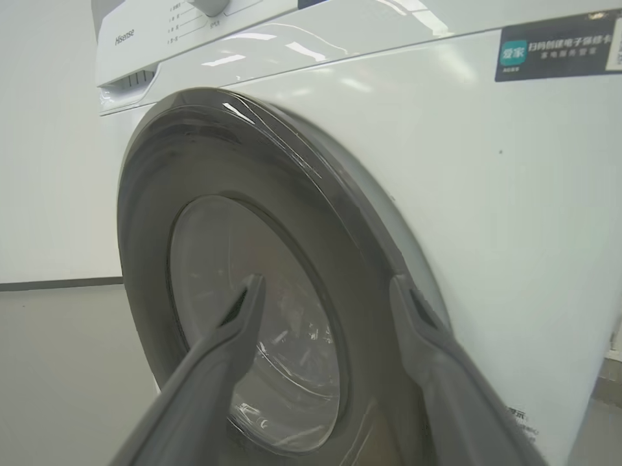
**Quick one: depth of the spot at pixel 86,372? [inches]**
36.4 in

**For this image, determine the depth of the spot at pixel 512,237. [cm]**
16.4 cm

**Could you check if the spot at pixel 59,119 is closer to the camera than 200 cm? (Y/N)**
Y

